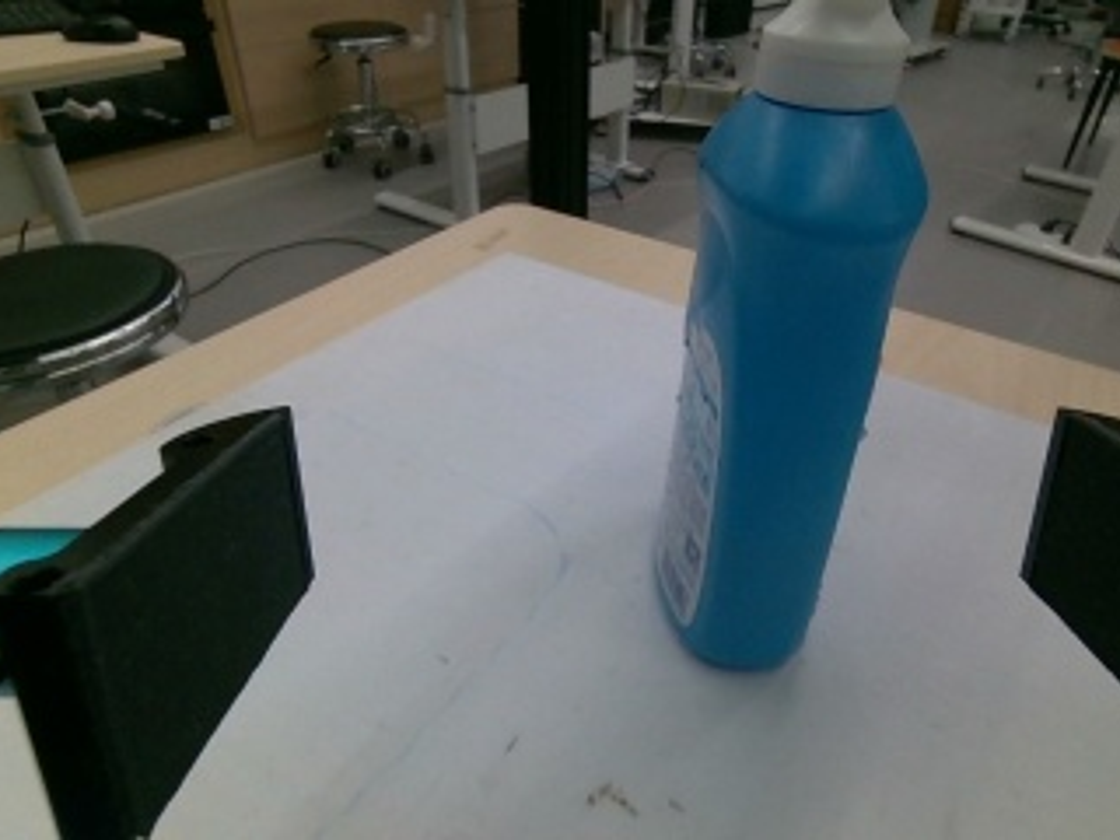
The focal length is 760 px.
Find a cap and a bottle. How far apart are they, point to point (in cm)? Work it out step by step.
Cap: at (831, 50), depth ~ 16.3 cm
Bottle: at (813, 169), depth ~ 16.6 cm
Gap in the image plane ~ 2.5 cm
Depth gap = 16.6 - 16.3 = 0.3 cm
Total distance = sqrt(gap in the image plane**2 + depth gap**2) = sqrt(2.5**2 + 0.3**2) = 2.5 cm
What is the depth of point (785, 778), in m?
0.223
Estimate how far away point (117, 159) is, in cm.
214.5
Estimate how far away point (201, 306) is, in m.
1.760
